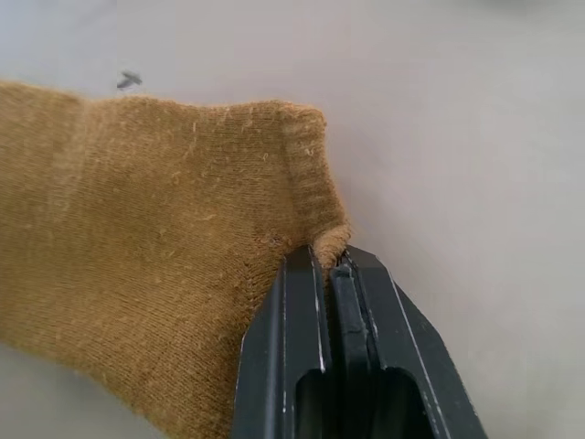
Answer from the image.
[INFO] farther target (the spot at pixel 217,405, the spot at pixel 196,163): The spot at pixel 196,163.
[INFO] range to the spot at pixel 192,331: 8.7 centimeters.
[INFO] range to the spot at pixel 280,253: 9.5 centimeters.
[INFO] depth to the spot at pixel 90,329: 9.1 centimeters.
[INFO] which farther the spot at pixel 75,332 vs the spot at pixel 252,353: The spot at pixel 75,332.
[INFO] the spot at pixel 196,163 to the spot at pixel 252,353 dist: 6.2 centimeters.
[INFO] the spot at pixel 280,253 ↔ the spot at pixel 217,405 distance: 3.8 centimeters.
